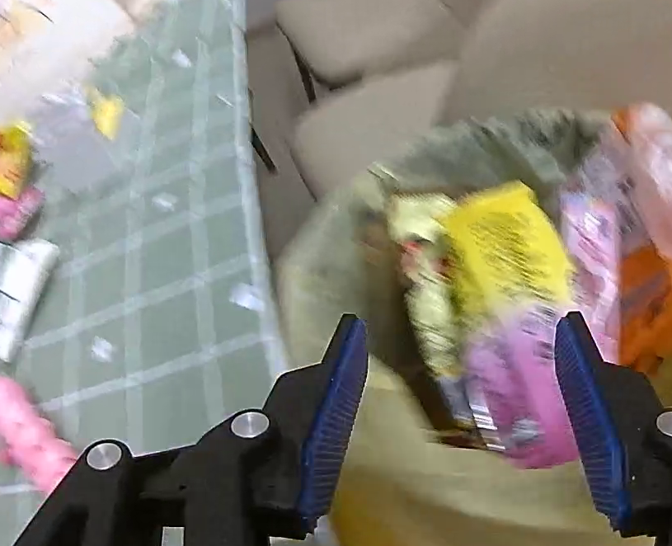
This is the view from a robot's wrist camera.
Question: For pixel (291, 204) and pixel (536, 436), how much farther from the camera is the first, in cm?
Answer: 119 cm

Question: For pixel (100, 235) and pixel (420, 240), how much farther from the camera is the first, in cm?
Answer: 10 cm

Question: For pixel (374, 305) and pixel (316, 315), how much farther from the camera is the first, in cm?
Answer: 4 cm

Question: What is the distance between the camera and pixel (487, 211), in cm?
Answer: 22 cm

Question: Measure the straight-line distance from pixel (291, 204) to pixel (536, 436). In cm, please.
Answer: 122 cm

